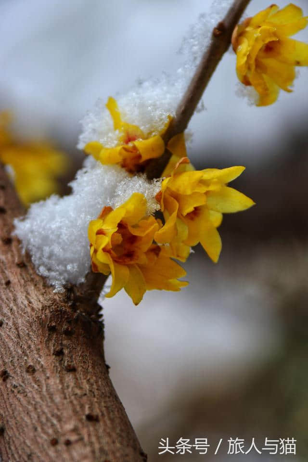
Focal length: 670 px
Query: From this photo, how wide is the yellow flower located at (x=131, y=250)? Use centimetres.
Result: 2 centimeters
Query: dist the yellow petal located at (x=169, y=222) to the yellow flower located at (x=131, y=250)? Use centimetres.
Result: 1 centimeter
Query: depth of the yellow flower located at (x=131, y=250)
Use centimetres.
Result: 16 centimeters
